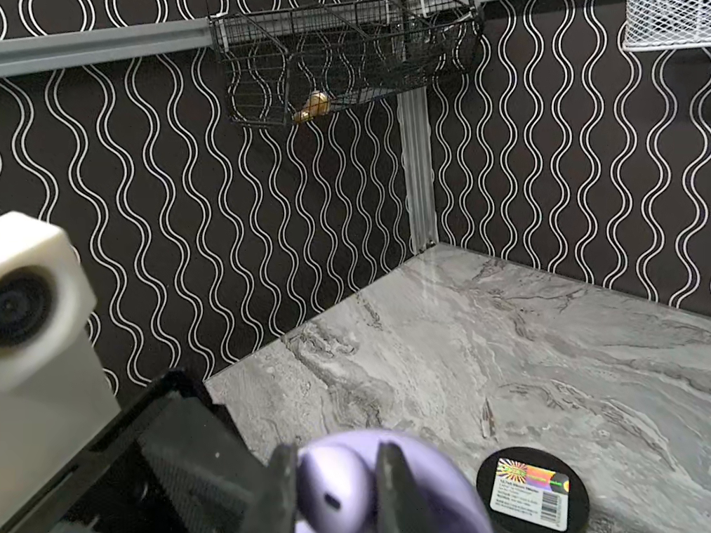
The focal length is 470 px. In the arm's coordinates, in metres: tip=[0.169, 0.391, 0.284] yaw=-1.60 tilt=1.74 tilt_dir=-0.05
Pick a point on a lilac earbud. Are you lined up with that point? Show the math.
Lilac earbud: pixel (333, 494)
Where the gripper would land, going straight down: (342, 474)
Offset right in the image ≈ -0.001 m
Offset up in the image ≈ -0.013 m
Image right, in the arm's axes = (cos(yaw), sin(yaw)) = (cos(-1.60), sin(-1.60)) = (-0.029, -1.000)
Image up, in the arm's axes = (-sin(yaw), cos(yaw)) = (1.000, -0.029)
Move = offset right × image right + offset up × image up = -0.001 × (-0.029, -1.000) + (-0.013) × (1.000, -0.029) = (-0.013, 0.001) m
Goal = tip + move = (0.169, 0.391) + (-0.013, 0.001) = (0.156, 0.392) m
Distance to move = √((-0.013)² + 0.001²) = 0.013 m
Lined up (within 0.02 m)? 0.013 < 0.02, so yes
